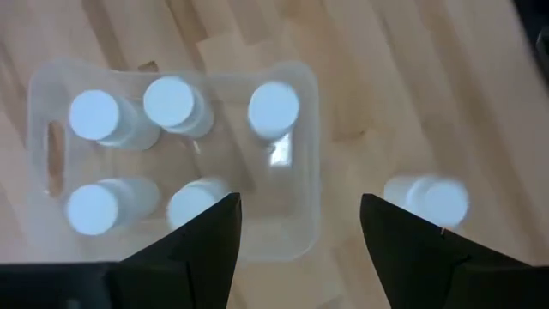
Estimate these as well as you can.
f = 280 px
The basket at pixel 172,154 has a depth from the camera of 25 centimetres.
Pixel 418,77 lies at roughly 26 centimetres from the camera.
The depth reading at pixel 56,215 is 26 centimetres.
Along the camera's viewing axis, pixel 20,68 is 26 centimetres out.
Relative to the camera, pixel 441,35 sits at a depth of 26 centimetres.
